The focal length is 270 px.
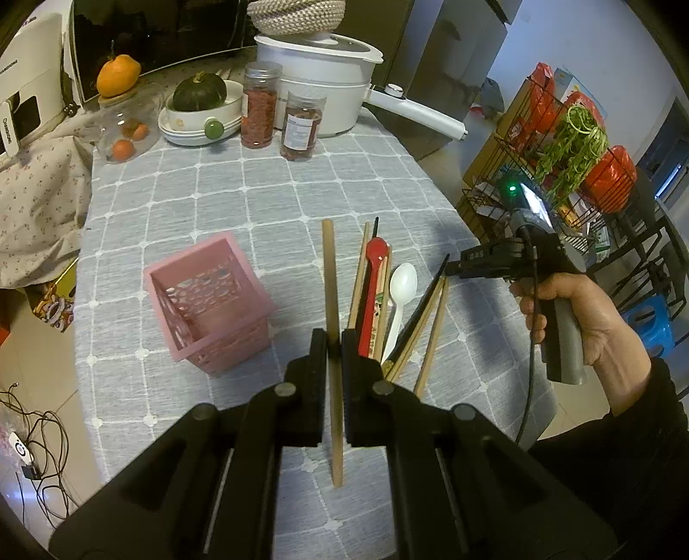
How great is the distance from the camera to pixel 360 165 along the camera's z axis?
1.410 ft

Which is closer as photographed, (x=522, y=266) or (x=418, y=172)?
(x=522, y=266)

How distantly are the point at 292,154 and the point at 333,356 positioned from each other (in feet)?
1.180

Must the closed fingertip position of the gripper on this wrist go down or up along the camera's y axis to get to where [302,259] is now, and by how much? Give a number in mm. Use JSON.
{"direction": "up", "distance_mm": 49}

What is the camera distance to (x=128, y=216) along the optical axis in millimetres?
283

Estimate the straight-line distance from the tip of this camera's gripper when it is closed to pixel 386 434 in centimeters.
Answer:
6.8

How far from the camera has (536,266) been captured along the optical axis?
0.182 m

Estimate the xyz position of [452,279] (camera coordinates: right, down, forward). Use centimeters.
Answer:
(16.6, 1.1, 34.1)

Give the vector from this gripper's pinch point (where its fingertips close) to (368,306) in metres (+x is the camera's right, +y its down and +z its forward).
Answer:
(0.040, 0.004, 0.159)

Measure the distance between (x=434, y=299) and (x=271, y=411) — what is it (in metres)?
0.284

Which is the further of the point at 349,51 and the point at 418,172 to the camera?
the point at 418,172

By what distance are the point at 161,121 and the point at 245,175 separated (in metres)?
0.206

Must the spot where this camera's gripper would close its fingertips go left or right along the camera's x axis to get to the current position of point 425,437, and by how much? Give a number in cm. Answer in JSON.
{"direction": "right", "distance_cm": 2.4}

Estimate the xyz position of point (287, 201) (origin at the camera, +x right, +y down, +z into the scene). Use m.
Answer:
(-0.062, -0.096, 0.354)

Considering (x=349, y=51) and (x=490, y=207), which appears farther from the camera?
(x=490, y=207)

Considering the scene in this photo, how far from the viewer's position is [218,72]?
1.483ft

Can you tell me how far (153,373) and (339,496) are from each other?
21.5 cm

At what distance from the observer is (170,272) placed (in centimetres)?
17.6

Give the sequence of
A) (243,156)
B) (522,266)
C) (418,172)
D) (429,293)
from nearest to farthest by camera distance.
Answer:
(522,266) → (429,293) → (243,156) → (418,172)

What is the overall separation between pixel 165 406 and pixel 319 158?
1.366 feet

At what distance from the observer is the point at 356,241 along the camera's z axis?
0.343 meters

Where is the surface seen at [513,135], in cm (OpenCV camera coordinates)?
(41.4, -31.1, 44.3)

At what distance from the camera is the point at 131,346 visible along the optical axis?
0.689ft

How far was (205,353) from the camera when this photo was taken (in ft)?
0.543

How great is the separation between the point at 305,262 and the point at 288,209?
0.087 m

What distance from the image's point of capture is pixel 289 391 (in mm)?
77

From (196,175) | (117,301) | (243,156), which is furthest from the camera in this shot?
(243,156)
